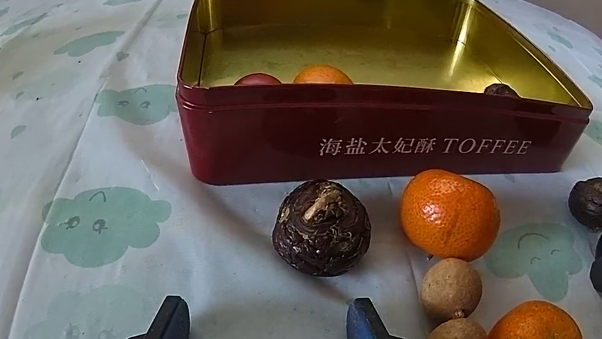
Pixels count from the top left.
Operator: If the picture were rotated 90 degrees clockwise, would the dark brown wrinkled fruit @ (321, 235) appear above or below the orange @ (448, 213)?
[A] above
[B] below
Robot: A
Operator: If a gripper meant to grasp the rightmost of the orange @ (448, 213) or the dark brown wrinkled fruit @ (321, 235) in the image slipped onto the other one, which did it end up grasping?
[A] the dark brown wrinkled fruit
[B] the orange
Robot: A
